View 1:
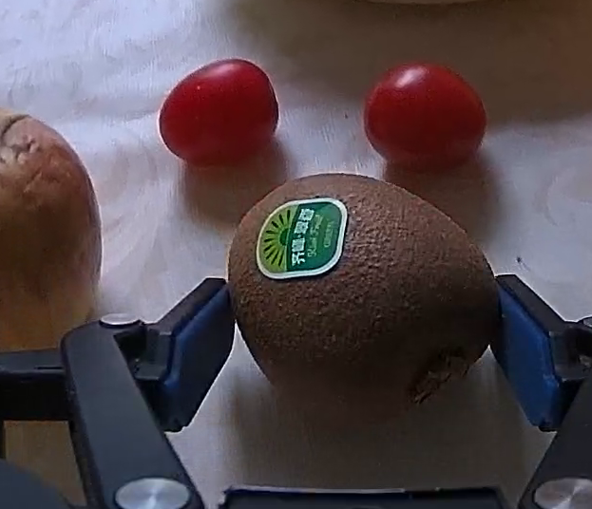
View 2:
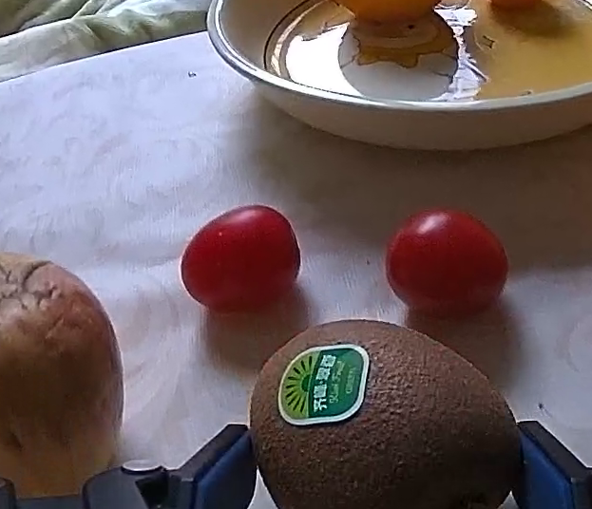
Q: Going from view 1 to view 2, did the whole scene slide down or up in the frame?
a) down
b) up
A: a) down
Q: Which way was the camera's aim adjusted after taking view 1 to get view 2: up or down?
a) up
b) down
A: a) up
